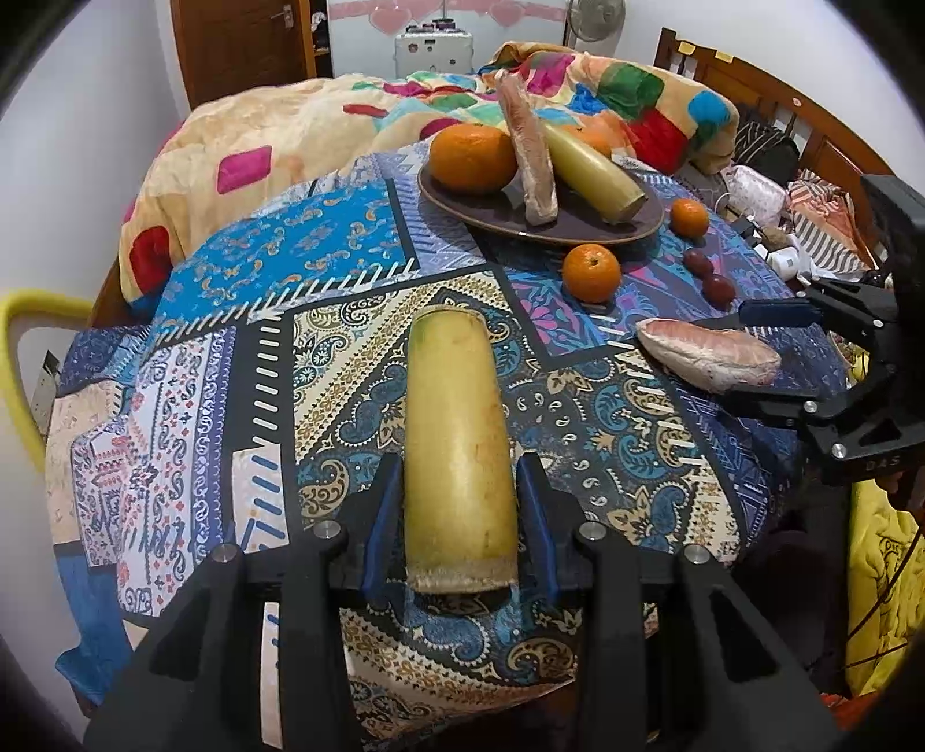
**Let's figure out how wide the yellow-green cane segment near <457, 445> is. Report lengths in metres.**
My estimate is 0.032 m.

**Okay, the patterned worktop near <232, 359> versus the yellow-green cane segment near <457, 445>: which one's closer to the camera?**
The yellow-green cane segment is closer.

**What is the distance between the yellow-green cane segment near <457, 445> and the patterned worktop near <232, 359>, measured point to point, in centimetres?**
Somewhere around 14.8 cm.

